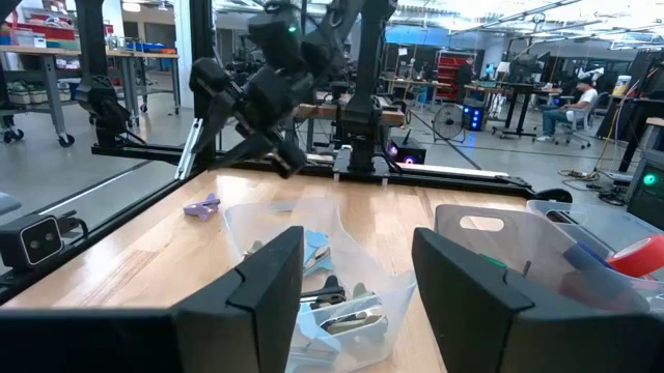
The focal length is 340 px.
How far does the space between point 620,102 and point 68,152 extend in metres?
5.51

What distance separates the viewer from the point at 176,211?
550 mm

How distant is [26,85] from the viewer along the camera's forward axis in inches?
129.86

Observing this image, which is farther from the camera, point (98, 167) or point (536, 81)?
point (536, 81)

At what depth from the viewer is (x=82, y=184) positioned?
8.407 feet

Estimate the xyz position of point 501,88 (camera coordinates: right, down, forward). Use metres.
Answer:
(2.329, -1.340, 4.552)

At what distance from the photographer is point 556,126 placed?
15.092ft

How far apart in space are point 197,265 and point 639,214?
3.87 m

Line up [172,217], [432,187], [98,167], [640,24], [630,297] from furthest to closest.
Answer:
[640,24]
[98,167]
[432,187]
[172,217]
[630,297]

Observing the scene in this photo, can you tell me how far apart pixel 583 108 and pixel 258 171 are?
498.5cm

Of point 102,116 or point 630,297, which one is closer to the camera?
point 630,297

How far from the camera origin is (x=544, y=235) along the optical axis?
0.41 m

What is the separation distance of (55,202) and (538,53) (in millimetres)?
5667

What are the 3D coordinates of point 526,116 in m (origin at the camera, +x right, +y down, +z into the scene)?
(2.933, -1.055, 5.001)

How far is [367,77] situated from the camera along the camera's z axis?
0.68 meters

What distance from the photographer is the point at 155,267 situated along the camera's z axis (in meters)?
0.40

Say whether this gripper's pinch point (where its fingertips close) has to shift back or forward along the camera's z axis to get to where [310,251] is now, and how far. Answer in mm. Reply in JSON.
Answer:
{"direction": "forward", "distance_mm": 324}

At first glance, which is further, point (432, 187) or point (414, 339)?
point (432, 187)

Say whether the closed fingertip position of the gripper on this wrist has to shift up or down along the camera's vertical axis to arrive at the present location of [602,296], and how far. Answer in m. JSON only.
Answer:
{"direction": "down", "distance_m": 0.088}

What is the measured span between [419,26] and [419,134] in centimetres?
158.6

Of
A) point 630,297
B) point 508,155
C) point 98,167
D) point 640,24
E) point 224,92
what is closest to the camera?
point 630,297

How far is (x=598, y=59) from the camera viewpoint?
4487 millimetres

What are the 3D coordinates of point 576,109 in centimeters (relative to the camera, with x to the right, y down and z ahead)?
(318.1, -100.6, 431.3)

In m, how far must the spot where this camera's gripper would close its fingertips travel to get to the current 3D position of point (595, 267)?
0.34

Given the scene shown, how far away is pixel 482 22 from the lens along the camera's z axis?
456.7 cm

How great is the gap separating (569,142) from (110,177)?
5.37 m

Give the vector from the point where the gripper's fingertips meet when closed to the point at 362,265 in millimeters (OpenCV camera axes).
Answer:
(28, 75, 292)
